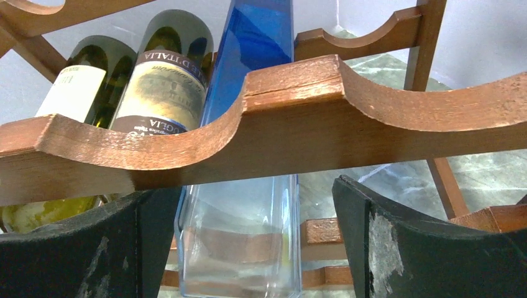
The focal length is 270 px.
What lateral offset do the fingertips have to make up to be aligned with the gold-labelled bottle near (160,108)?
Around 80 millimetres to the left.
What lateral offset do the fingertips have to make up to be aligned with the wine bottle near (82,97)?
Around 171 millimetres to the left.
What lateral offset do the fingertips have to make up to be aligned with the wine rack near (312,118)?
Around 17 millimetres to the right.
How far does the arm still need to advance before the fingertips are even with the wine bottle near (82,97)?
That'd be 118 millimetres.
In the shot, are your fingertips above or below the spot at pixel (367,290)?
In the shot, the fingertips are above the spot at pixel (367,290).
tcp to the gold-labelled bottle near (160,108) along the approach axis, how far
Around 78 millimetres to go.
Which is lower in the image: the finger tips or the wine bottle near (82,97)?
The finger tips are lower in the image.
